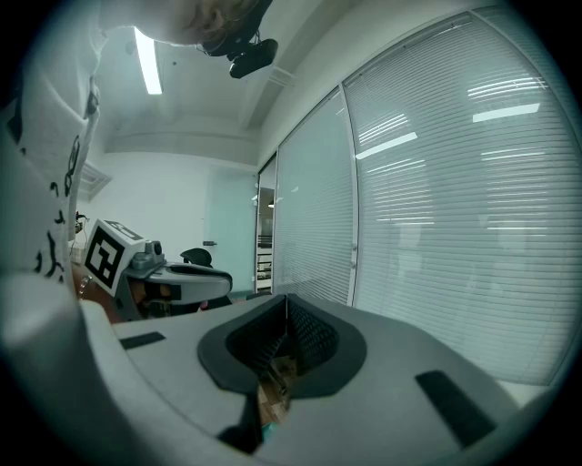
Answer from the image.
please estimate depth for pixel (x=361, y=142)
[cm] about 64 cm
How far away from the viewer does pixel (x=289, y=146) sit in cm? about 136 cm
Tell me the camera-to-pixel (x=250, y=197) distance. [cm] about 234 cm
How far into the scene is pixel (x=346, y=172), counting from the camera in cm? about 74 cm
